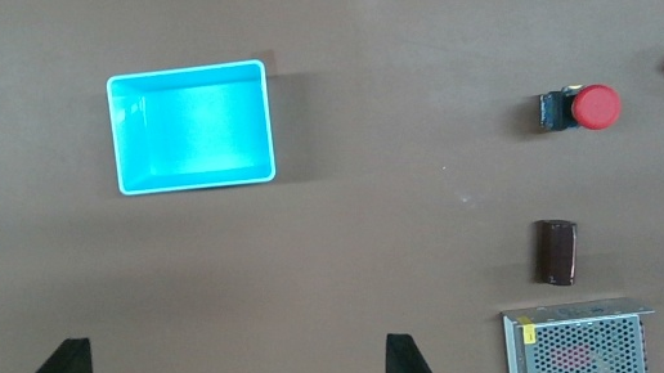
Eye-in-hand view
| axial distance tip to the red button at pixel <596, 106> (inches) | 11 |
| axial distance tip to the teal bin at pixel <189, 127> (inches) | 14 |
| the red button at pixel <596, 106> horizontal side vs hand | right |
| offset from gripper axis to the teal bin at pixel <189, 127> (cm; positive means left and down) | [+8, -6] |
